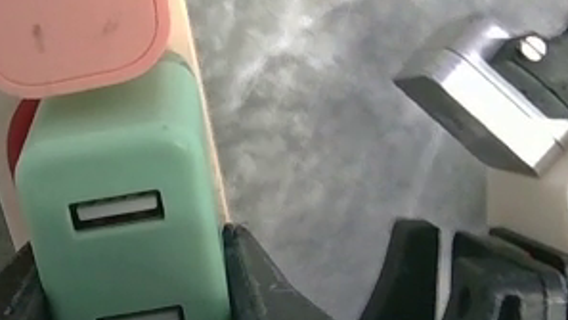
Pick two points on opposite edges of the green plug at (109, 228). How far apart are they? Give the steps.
True span ≈ 2.8 cm
Opposite edges: (31, 241), (219, 210)
Apparent span = √((219 - 31)² + (241 - 210)²) = 191 px
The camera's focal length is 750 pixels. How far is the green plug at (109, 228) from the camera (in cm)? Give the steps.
Distance from the camera = focal length × true span / apparent span = 750 × 2.8 / 191 = 11.0 cm
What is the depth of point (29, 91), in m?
0.11
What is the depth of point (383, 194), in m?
0.28
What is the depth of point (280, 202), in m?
0.25
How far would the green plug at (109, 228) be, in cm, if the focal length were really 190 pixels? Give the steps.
Distance from the camera = focal length × true span / apparent span = 190 × 2.8 / 191 = 2.8 cm
